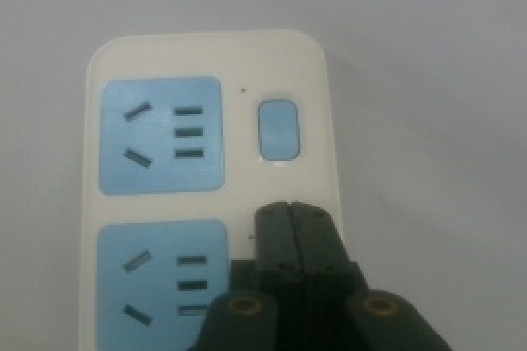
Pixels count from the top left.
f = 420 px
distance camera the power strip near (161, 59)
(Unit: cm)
12.4 centimeters
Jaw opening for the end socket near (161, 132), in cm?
3.4 centimeters
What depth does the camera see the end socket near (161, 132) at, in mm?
118 millimeters
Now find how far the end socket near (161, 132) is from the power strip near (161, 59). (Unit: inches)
0.9 inches
